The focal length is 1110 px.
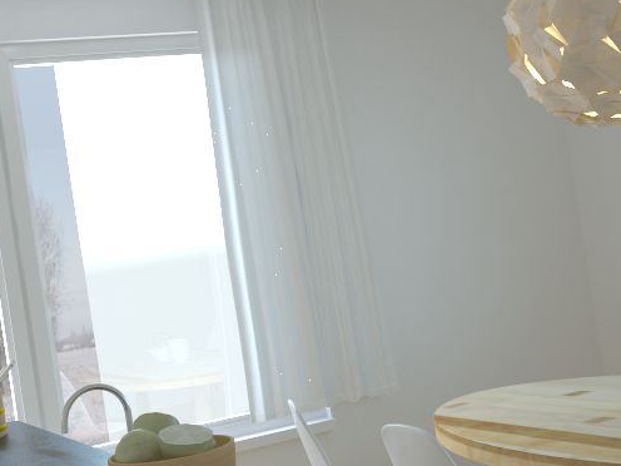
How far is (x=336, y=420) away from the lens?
5.33 m

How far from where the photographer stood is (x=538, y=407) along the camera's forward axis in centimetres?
376

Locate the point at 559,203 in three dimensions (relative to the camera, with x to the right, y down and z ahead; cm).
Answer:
(136, -16, 610)

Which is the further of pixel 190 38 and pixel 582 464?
pixel 190 38

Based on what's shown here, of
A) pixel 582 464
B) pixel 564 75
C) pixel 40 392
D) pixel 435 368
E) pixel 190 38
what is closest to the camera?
pixel 582 464

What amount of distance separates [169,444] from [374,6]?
4281mm

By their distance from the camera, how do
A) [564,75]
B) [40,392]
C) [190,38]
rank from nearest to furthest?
[564,75] < [40,392] < [190,38]

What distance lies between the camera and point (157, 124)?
5.19m

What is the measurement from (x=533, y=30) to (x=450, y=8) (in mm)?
2751

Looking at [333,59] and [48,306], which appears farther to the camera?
[333,59]

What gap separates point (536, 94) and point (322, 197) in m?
2.09

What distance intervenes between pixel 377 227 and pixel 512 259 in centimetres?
84

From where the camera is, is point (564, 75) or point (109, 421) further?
point (109, 421)

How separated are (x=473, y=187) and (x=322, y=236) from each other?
0.98 m

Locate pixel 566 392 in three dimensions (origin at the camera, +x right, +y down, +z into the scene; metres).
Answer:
(0.92, 0.57, 3.99)

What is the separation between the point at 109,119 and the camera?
509cm

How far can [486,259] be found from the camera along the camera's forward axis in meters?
5.85

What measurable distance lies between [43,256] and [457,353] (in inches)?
85.7

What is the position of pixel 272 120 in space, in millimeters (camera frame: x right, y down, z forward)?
(-182, -532, 5255)

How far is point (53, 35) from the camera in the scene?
4.90m

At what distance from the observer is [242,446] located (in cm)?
510

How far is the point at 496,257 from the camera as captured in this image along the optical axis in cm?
588

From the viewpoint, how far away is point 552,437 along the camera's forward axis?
10.6ft
